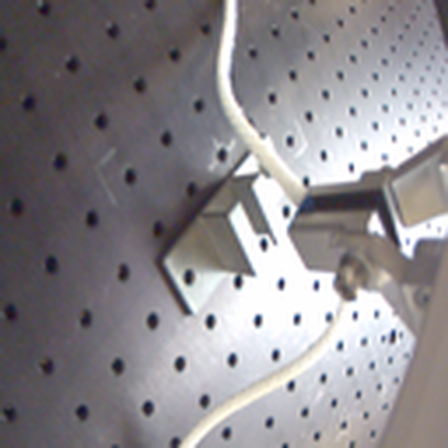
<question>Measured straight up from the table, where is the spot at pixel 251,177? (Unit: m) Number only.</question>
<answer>0.021</answer>
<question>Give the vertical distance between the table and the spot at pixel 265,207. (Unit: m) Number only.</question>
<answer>0.028</answer>
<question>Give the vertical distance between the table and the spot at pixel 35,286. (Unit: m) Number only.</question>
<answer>0.000</answer>
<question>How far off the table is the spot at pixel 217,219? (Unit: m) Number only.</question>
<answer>0.018</answer>
